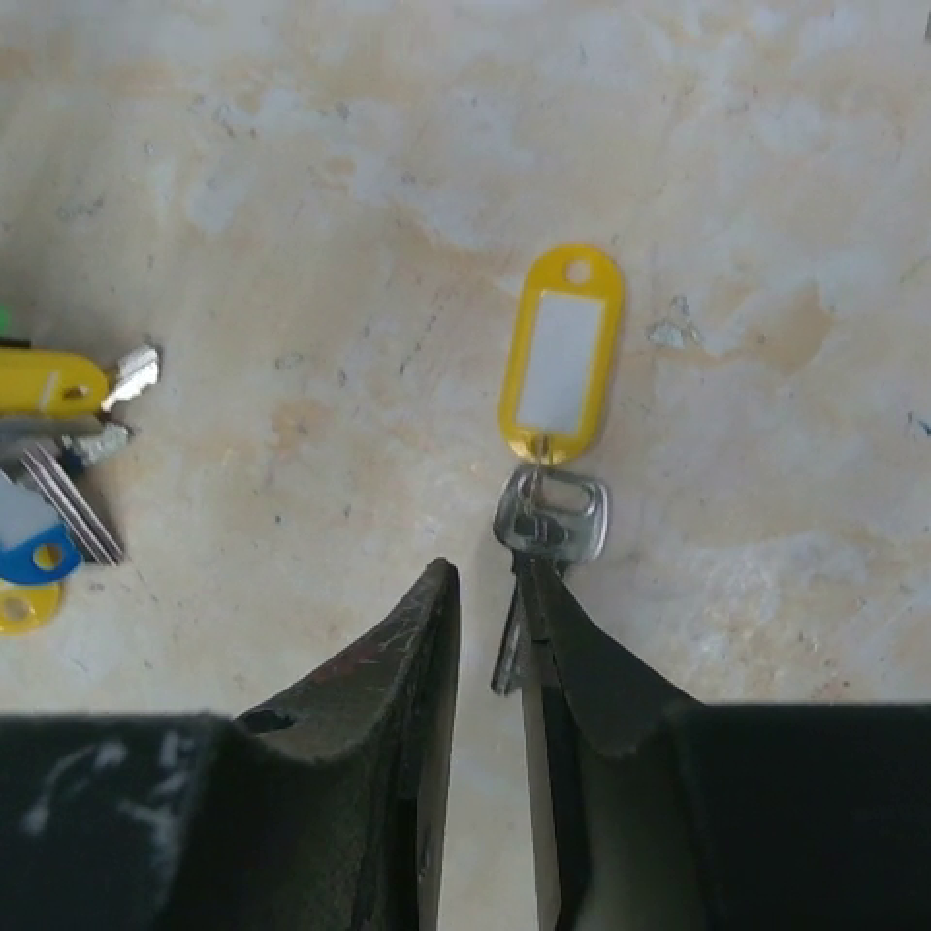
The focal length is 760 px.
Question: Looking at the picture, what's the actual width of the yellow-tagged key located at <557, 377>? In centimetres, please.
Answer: I'd put it at 2 centimetres.

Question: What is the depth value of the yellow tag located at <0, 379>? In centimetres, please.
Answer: 15 centimetres or so.

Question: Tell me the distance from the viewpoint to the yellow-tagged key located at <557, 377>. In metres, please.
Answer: Estimated at 0.17 metres.

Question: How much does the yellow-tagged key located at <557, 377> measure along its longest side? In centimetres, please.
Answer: around 5 centimetres

